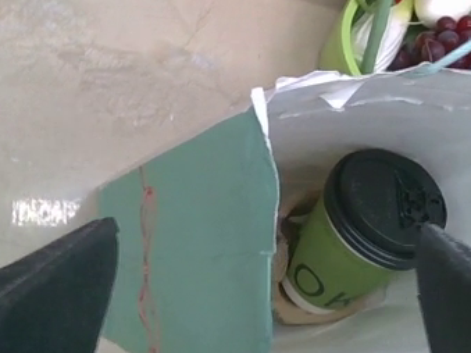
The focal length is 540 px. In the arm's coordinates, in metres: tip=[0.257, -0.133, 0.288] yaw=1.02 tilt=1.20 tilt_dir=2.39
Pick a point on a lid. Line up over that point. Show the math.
Lid: at (382, 198)
Where the gripper would land: (89, 282)
Gap right in the image ~ 0.158 m
Gap up in the image ~ 0.052 m
Image right, in the arm's axes = (cos(yaw), sin(yaw)) = (cos(1.02), sin(1.02)) = (0.523, 0.852)
Image up, in the arm's axes = (-sin(yaw), cos(yaw)) = (-0.852, 0.523)
Move = gap right * image right + gap up * image up = 0.158 * (0.523, 0.852) + 0.052 * (-0.852, 0.523) = (0.038, 0.162) m
Target = tip + move = (0.257, -0.133) + (0.038, 0.162) = (0.295, 0.029) m
Distance to move = sqrt(0.038**2 + 0.162**2) = 0.166 m
Already lined up (within 0.02 m)? 0.166 >= 0.02, so no
